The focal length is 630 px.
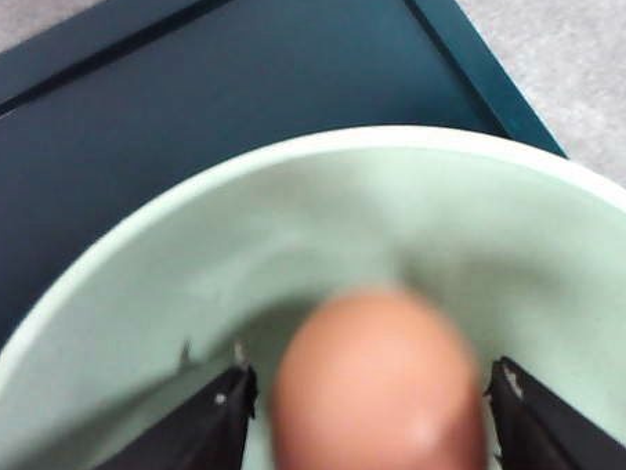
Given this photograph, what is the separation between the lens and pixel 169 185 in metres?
0.161

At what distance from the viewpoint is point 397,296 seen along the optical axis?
11.5 cm

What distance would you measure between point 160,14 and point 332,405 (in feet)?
0.376

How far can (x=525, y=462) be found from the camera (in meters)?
0.102

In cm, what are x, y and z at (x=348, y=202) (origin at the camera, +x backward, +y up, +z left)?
(-11.5, 0.6, -0.7)

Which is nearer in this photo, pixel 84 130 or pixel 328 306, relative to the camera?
pixel 328 306

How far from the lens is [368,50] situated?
0.168 m

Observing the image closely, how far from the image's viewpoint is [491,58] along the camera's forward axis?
0.164m

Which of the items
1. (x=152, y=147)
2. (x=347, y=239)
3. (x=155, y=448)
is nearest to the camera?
(x=155, y=448)

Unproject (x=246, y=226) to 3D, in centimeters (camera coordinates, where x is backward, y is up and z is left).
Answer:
(-11.2, 0.2, 1.2)

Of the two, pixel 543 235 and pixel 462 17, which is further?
pixel 462 17

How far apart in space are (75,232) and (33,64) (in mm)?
43

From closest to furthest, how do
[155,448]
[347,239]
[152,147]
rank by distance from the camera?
[155,448] → [347,239] → [152,147]

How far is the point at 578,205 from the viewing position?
103mm

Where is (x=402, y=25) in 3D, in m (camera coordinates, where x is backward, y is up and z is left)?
(-0.170, 0.057, -0.024)

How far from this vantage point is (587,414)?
13.0 centimetres

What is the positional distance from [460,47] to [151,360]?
0.110 m

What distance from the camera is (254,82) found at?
6.55 inches

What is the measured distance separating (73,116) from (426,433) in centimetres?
12.0

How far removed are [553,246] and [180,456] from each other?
0.240 ft

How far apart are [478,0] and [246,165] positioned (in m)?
0.109

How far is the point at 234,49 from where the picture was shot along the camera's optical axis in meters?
0.168

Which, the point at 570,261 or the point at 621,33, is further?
the point at 621,33
